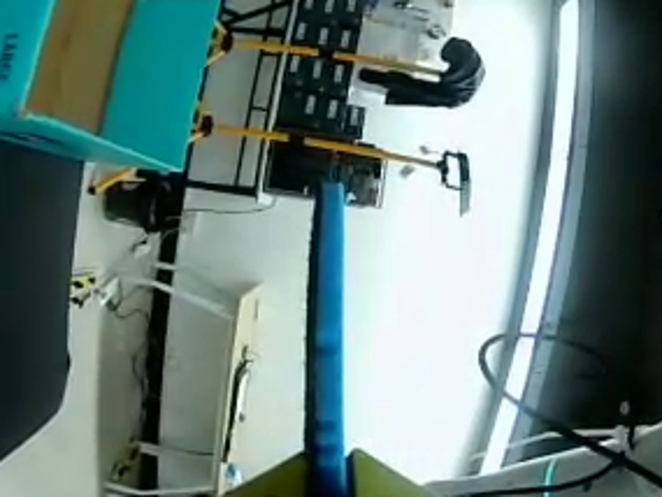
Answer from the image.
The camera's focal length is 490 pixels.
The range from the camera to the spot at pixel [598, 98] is 9.2 feet.
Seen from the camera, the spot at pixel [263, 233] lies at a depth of 10.3 feet.
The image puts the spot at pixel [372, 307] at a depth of 10.3 feet.
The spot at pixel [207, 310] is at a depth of 10.5 feet.
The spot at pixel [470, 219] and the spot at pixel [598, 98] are 4.0 feet apart.
